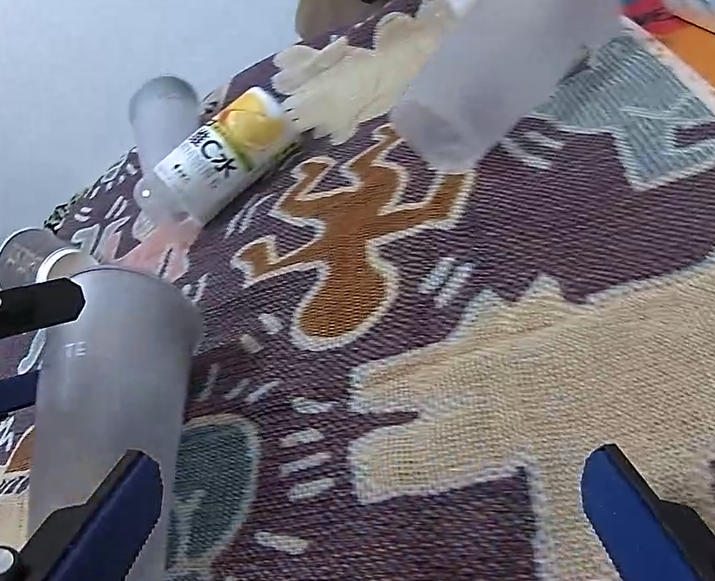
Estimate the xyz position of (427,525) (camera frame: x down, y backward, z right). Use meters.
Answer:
(0.075, -0.159, 0.022)

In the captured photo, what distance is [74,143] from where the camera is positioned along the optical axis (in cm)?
193.6

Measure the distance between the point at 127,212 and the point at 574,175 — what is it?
0.506m

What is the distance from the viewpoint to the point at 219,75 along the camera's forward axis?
1780 mm

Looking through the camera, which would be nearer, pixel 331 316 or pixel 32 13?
pixel 331 316

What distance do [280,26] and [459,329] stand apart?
1755 millimetres

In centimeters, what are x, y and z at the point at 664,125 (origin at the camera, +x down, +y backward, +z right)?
(-8.2, -22.2, 15.1)

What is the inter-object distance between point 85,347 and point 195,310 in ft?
0.217

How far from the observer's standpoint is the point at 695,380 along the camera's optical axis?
13.9 centimetres

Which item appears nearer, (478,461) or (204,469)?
(478,461)

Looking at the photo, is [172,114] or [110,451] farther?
[172,114]

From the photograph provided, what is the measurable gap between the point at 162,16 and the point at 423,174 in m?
1.752

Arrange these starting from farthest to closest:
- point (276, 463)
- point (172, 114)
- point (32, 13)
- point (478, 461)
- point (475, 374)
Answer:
point (32, 13), point (172, 114), point (276, 463), point (475, 374), point (478, 461)

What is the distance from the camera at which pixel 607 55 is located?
0.947 ft

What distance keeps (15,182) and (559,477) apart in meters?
2.563

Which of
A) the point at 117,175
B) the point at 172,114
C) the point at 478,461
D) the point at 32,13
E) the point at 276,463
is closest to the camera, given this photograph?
the point at 478,461

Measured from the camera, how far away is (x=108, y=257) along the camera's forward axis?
1.667 ft

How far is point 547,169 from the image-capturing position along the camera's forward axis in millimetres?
246

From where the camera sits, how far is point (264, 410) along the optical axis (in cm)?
23.2

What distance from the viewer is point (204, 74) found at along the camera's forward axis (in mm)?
1776

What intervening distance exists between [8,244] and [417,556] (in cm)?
50.3

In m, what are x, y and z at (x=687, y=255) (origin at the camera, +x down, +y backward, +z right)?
(-0.013, -0.170, 0.122)

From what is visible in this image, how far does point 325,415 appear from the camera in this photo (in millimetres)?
213
